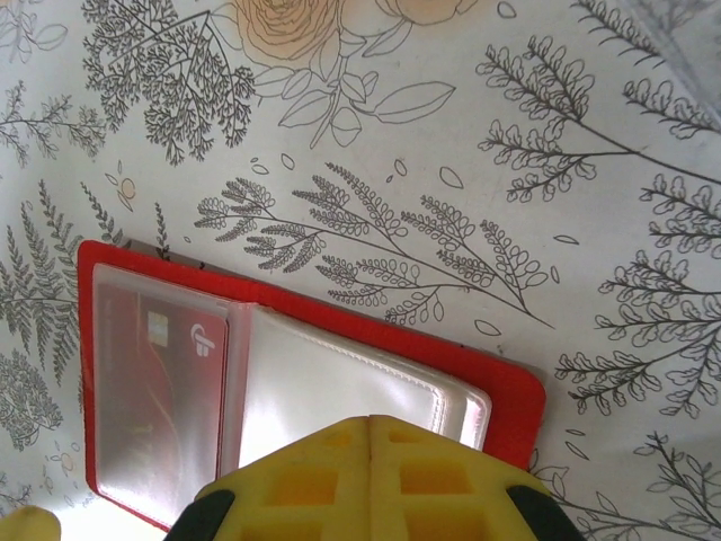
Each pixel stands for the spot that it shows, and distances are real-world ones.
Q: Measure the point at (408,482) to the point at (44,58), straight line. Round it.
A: Approx. 20 cm.
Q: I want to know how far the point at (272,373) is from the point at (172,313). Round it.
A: Approx. 4 cm.
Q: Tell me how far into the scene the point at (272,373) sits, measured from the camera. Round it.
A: Approx. 13 cm.
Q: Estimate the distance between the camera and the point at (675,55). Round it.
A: Approx. 8 cm.
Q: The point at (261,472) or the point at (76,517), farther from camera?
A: The point at (76,517).
